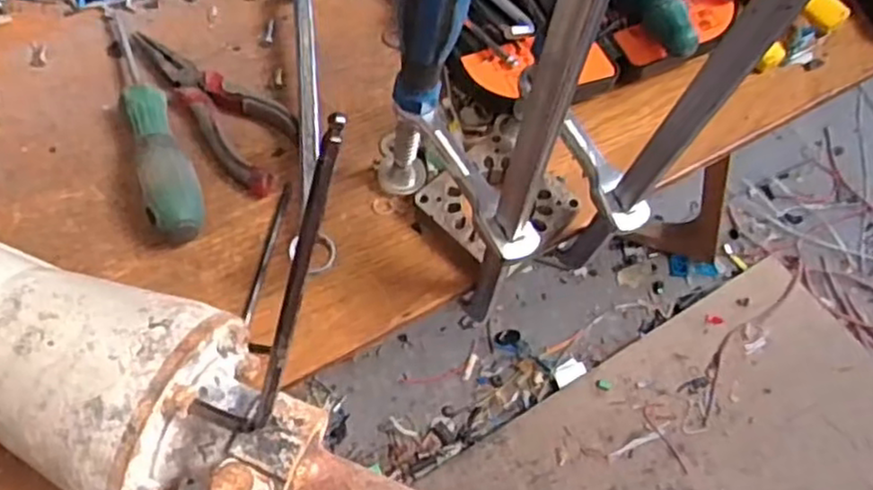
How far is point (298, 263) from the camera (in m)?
0.237
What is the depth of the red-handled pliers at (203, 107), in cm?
45.6
